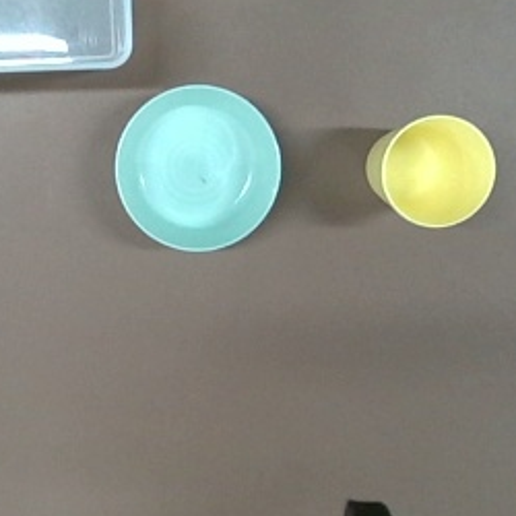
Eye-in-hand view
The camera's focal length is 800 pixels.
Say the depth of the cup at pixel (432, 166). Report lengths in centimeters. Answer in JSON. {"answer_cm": 60.7}
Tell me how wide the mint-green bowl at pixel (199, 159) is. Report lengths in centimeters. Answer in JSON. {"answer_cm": 12.1}
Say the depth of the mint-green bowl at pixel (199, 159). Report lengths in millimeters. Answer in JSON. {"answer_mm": 618}
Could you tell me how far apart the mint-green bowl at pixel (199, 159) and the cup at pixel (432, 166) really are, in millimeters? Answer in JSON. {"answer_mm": 177}
